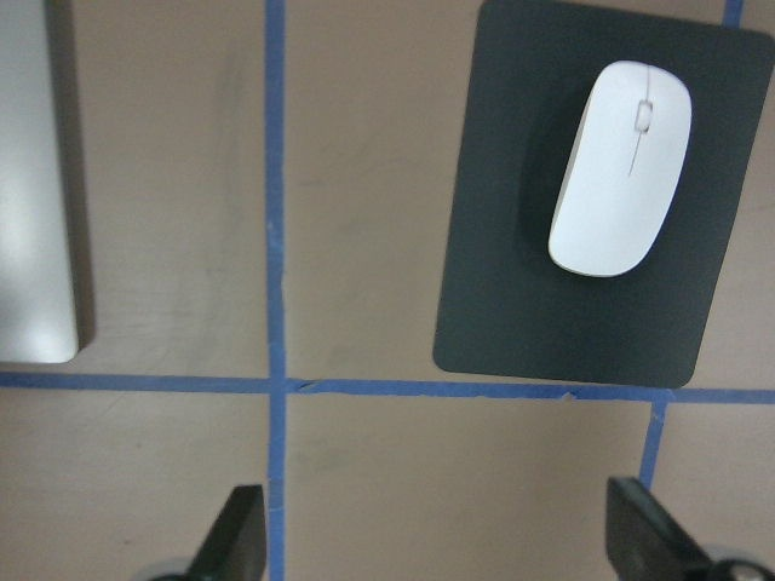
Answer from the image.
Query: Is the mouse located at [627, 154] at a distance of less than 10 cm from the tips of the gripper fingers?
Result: no
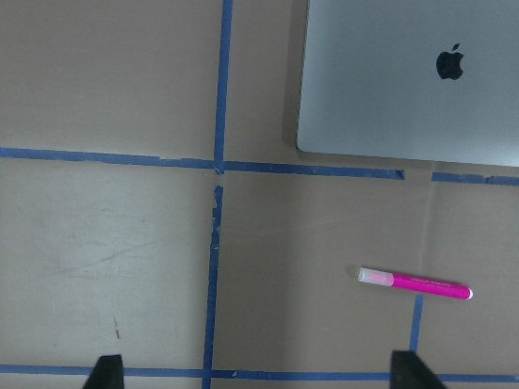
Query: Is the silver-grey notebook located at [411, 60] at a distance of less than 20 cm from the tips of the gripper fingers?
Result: no
